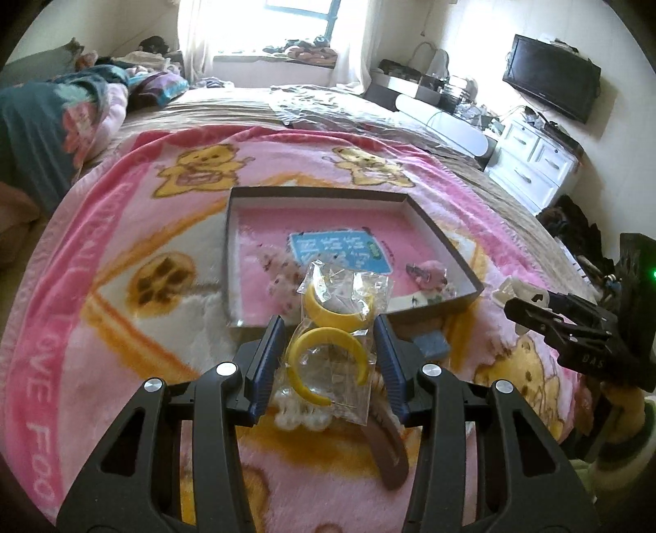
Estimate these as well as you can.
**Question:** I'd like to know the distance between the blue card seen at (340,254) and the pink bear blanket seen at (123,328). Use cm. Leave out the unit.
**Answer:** 28

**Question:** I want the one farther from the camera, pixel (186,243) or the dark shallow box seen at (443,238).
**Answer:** dark shallow box seen at (443,238)

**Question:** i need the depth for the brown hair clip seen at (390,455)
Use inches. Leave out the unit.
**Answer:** 6

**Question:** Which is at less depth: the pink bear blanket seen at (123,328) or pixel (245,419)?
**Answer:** pixel (245,419)

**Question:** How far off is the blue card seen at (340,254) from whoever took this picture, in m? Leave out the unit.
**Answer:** 0.32

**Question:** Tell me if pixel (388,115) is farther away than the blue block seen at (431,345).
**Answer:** yep

